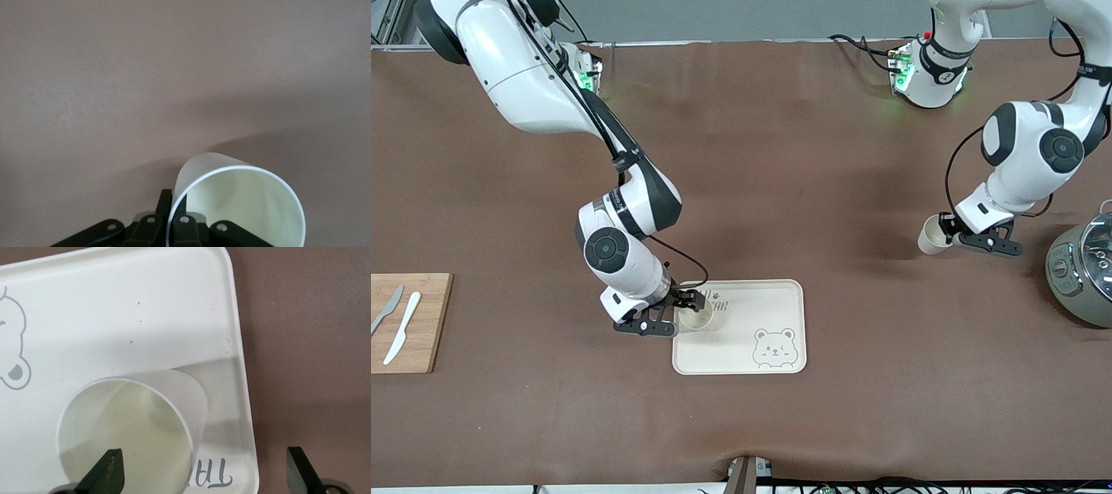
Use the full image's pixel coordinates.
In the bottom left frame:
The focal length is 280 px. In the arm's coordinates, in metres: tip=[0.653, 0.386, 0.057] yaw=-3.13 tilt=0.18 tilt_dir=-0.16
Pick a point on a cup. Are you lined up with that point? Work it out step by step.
Cup: pixel (128, 458)
Where the gripper would land: (205, 452)
Error right in the picture ≈ -0.054 m
Error up in the picture ≈ -0.012 m
Picture right, in the arm's axes = (cos(yaw), sin(yaw)) = (cos(-3.13), sin(-3.13)) = (-1.000, -0.012)
Picture up, in the arm's axes = (-sin(yaw), cos(yaw)) = (0.012, -1.000)
Move = error right × picture right + error up × picture up = -0.054 × (-1.000, -0.012) + (-0.012) × (0.012, -1.000) = (0.054, 0.013) m
Goal = tip + move = (0.653, 0.386) + (0.054, 0.013) = (0.707, 0.399) m
Distance to move = √(0.054² + 0.013²) = 0.056 m
Lined up (within 0.02 m)? 0.056 ≥ 0.02, so no
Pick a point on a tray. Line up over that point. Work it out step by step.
Tray: pixel (136, 299)
Where the gripper would land: (205, 452)
Error right in the picture ≈ -0.066 m
Error up in the picture ≈ 0.096 m
Picture right, in the arm's axes = (cos(yaw), sin(yaw)) = (cos(-3.13), sin(-3.13)) = (-1.000, -0.012)
Picture up, in the arm's axes = (-sin(yaw), cos(yaw)) = (0.012, -1.000)
Move = error right × picture right + error up × picture up = -0.066 × (-1.000, -0.012) + 0.096 × (0.012, -1.000) = (0.067, -0.095) m
Goal = tip + move = (0.653, 0.386) + (0.067, -0.095) = (0.720, 0.291) m
Distance to move = √(0.067² + (-0.095)²) = 0.116 m
Lined up before moving (within 0.02 m)? 0.116 ≥ 0.02, so no
